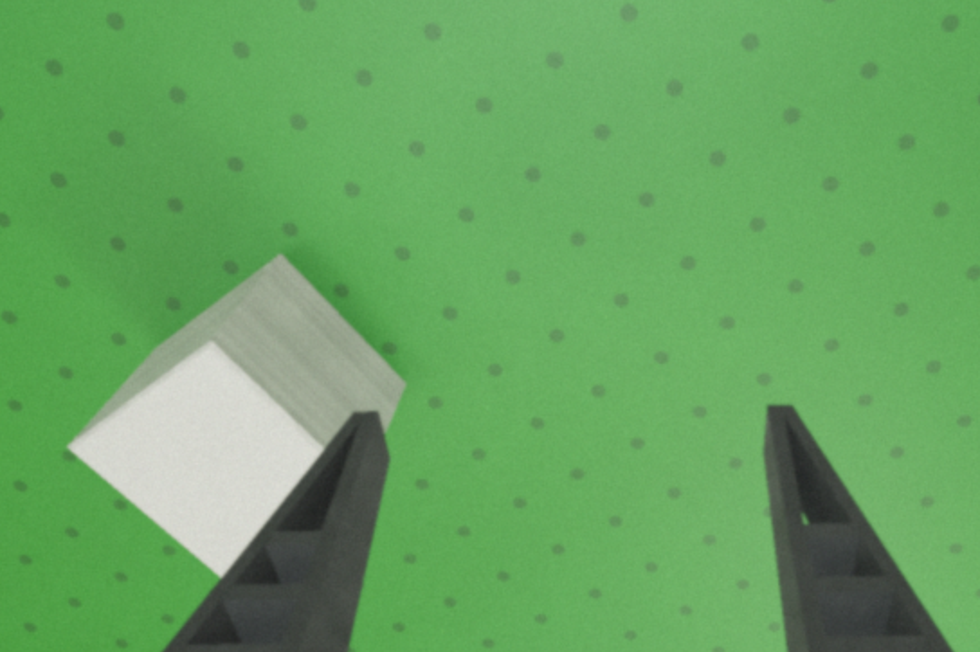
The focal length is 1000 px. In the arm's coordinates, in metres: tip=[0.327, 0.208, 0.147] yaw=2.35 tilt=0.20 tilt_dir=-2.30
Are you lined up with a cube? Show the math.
Cube: pixel (236, 411)
Going straight down, the gripper lands at: (608, 156)
Error right in the image: about -0.077 m
Error up in the image: about -0.039 m
Image right, in the arm's axes = (cos(yaw), sin(yaw)) = (cos(2.35), sin(2.35)) = (-0.703, 0.711)
Image up, in the arm's axes = (-sin(yaw), cos(yaw)) = (-0.711, -0.703)
Move = error right * image right + error up * image up = -0.077 * (-0.703, 0.711) + (-0.039) * (-0.711, -0.703) = (0.082, -0.027) m
Target = tip + move = (0.327, 0.208) + (0.082, -0.027) = (0.409, 0.181) m
Distance to move = sqrt(0.082^2 + (-0.027)^2) = 0.086 m
Lined up (within 0.02 m)? 0.086 >= 0.02, so no
